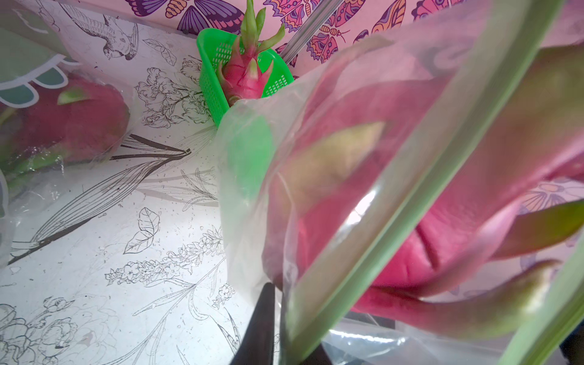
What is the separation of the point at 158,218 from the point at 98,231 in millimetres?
72

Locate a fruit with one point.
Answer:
(457, 220)

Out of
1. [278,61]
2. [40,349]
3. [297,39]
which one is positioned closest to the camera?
[40,349]

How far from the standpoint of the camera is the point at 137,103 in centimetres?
36.7

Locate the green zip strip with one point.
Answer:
(394, 227)

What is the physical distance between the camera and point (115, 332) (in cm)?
25.3

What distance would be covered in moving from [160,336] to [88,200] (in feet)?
0.656

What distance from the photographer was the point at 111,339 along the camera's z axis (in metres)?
0.249

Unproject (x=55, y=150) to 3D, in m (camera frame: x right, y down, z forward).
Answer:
(-0.245, -0.028, 0.220)

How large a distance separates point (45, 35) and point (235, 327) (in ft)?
1.456

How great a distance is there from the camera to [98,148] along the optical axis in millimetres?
257

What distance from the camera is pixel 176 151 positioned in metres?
0.384

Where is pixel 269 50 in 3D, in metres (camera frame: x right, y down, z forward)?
(-0.034, -0.313, 0.535)

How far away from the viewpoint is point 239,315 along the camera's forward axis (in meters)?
0.357

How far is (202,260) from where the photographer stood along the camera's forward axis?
1.140 ft

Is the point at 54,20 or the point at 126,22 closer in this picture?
the point at 54,20

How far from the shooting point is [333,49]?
26.41 inches

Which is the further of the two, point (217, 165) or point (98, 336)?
point (217, 165)

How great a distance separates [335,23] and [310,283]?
0.781 m
